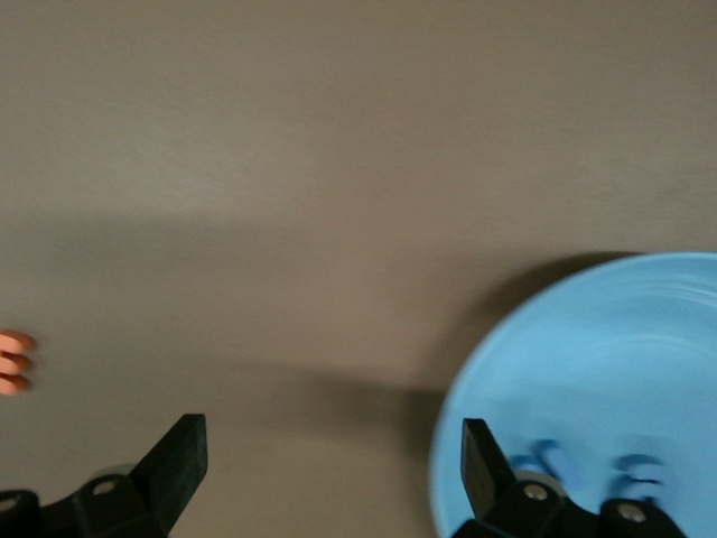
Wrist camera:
[INFO] lateral gap from the jaws to the round medium blue plate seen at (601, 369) (centimetres): right by 12.0
[INFO] required vertical fingertip shift to the round medium blue plate, wrist frame (centimetres): up by 1.6
